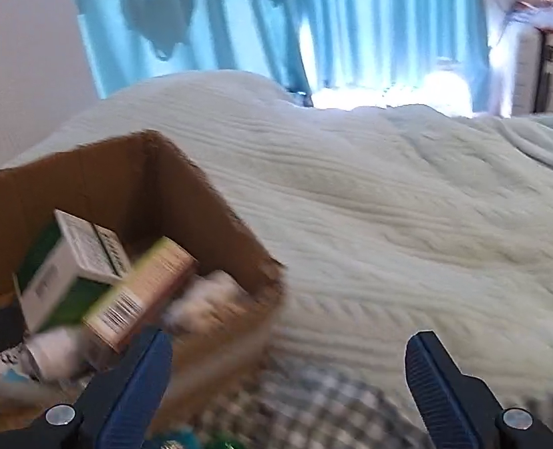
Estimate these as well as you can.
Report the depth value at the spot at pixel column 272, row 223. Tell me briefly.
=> The z-distance from the camera to the spot at pixel column 272, row 223 is 50.0 cm.
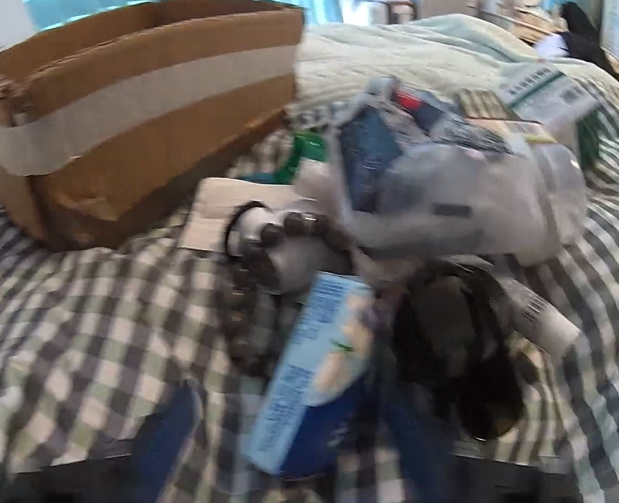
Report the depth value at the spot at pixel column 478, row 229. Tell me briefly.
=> The z-distance from the camera to the spot at pixel column 478, row 229 is 10.5 cm.
